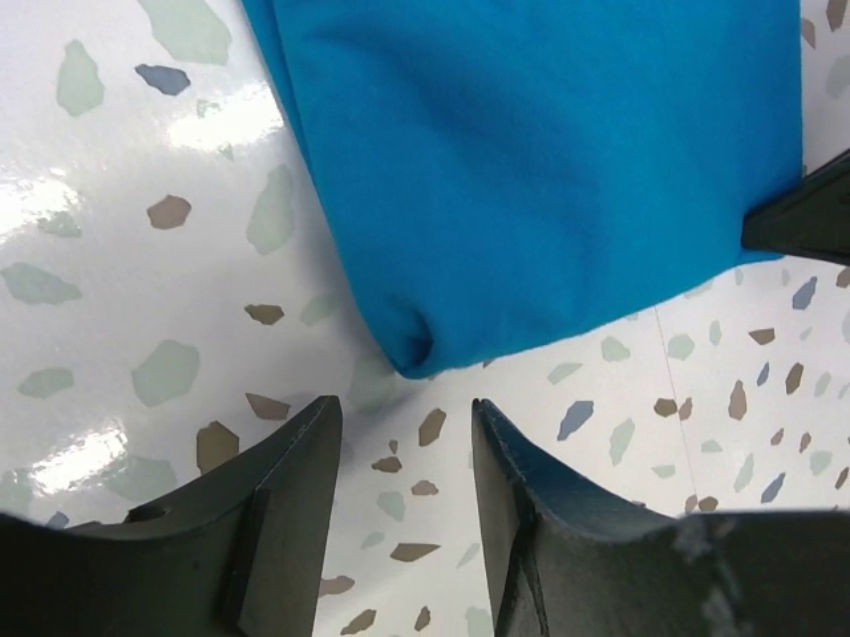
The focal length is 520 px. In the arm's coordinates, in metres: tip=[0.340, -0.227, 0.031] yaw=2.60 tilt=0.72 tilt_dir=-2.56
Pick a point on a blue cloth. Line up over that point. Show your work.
Blue cloth: pixel (594, 116)
Where the gripper would land: (385, 388)
Offset right in the picture ≈ 0.059 m
Offset up in the picture ≈ 0.083 m
Picture right, in the arm's axes = (cos(yaw), sin(yaw)) = (cos(2.60), sin(2.60)) = (-0.857, 0.516)
Picture up, in the arm's axes = (-sin(yaw), cos(yaw)) = (-0.516, -0.857)
Move = offset right * picture right + offset up * picture up = 0.059 * (-0.857, 0.516) + 0.083 * (-0.516, -0.857) = (-0.093, -0.041) m
Target = tip + move = (0.340, -0.227) + (-0.093, -0.041) = (0.247, -0.268) m
Length of the move = sqrt((-0.093)^2 + (-0.041)^2) = 0.102 m
Lined up before moving (within 0.02 m)? 0.102 >= 0.02, so no
